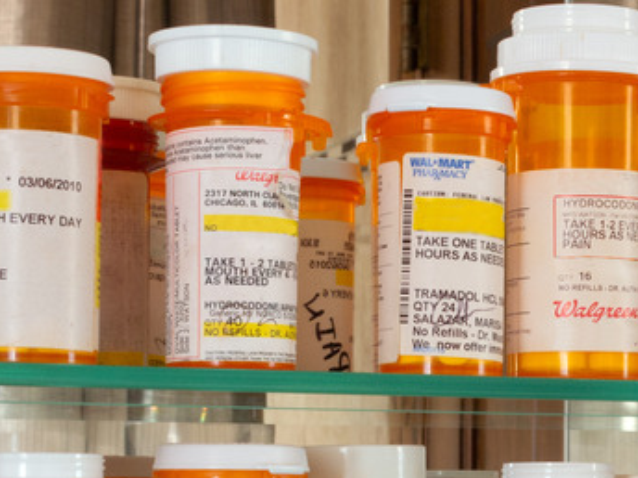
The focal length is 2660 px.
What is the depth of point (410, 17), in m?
0.81
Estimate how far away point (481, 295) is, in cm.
68.5
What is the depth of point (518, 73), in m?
0.70
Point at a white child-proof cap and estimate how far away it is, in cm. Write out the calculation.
Pixel: (232, 50)
Opposite edges: (151, 49), (314, 52)
Size in the image = √((314 − 151)² + (52 − 49)²) = 163 px
Physical size ≈ 4.1 cm
Depth = focal length × physical size ÷ size in the image = 2660 × 4.1 ÷ 163 = 66.9 cm
